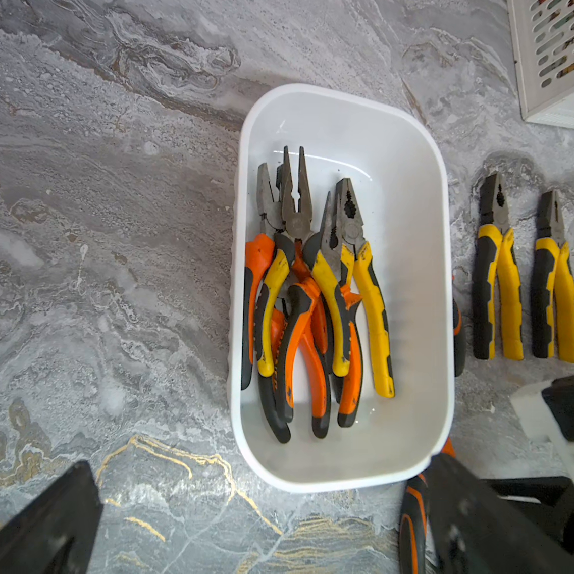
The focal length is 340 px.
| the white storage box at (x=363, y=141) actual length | 24.2 cm |
